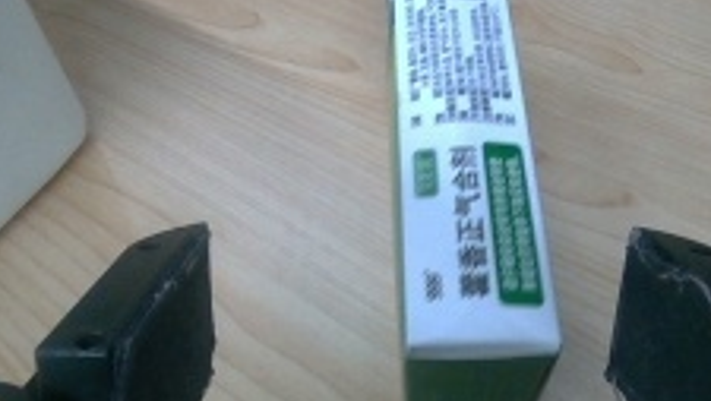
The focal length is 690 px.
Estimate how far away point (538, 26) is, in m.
0.28
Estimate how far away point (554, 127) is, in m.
0.26
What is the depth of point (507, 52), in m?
0.15
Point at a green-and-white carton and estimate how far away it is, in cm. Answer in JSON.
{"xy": [475, 279], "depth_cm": 12.5}
